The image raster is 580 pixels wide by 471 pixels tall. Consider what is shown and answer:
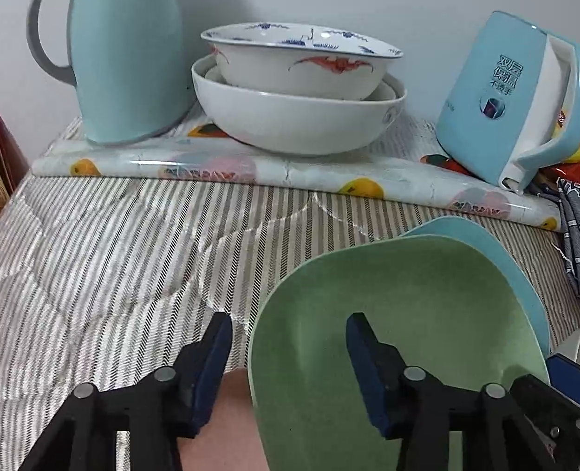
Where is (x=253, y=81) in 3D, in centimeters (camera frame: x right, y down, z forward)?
(-2.6, -11.3, 18.7)

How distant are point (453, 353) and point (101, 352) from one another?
206 millimetres

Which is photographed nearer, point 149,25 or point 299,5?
point 149,25

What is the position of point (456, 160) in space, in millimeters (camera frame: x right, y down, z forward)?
(192, -89, 282)

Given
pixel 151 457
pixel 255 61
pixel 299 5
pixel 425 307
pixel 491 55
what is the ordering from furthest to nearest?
pixel 299 5
pixel 491 55
pixel 255 61
pixel 425 307
pixel 151 457

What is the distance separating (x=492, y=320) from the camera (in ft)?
0.41

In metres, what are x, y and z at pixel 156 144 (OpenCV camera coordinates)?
(-0.122, -0.085, 0.233)

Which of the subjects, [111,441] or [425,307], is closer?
[111,441]

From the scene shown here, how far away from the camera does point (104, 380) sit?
0.415ft

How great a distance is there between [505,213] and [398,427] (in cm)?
26.1

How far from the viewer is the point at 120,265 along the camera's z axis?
6.84 inches

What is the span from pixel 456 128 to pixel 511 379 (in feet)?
0.87

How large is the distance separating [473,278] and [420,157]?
195 mm

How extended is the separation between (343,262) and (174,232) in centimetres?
12.7

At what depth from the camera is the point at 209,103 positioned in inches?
7.60

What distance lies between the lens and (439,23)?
25.4 centimetres

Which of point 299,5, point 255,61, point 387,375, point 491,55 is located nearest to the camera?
point 387,375

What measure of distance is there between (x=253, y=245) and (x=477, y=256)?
141 mm

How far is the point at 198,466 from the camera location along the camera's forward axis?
0.10 meters

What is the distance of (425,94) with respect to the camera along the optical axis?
0.34 metres

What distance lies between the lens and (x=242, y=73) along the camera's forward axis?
185mm

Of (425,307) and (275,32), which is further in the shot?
(275,32)

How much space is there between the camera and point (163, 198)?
0.21 meters
